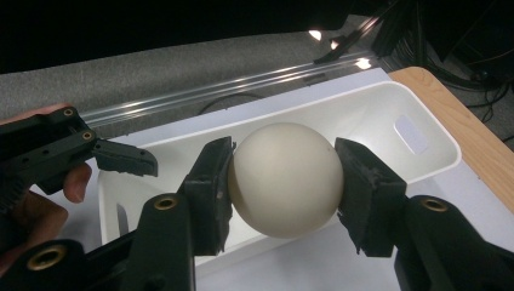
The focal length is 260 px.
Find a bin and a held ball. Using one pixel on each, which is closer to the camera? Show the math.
Bin: at (388, 103), depth ≈ 27.0 cm
Held ball: at (283, 177), depth ≈ 8.3 cm
Compare the depths: 8.3 < 27.0
Answer: held ball
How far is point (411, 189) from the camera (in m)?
0.299
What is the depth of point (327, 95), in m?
0.376
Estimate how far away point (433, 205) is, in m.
0.068
